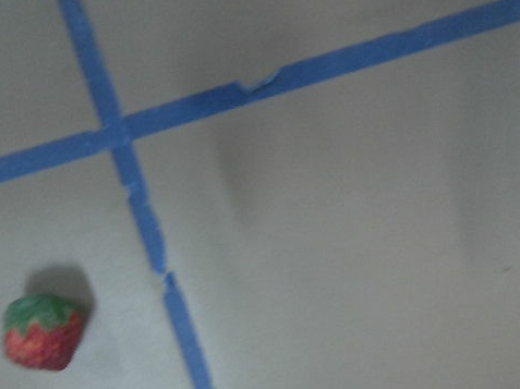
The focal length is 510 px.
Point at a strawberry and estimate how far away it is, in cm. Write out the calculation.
Pixel: (43, 323)
Edge pixels: (5, 330), (82, 333)
Size in the image = sqrt((82 - 5)^2 + (333 - 330)^2) = 77 px
Physical size: about 3.0 cm
Distance from the camera = focal length * physical size / size in the image = 510 * 3.0 / 77 = 19.9 cm
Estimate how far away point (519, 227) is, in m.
0.23
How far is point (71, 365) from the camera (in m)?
0.24
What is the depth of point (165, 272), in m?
0.23
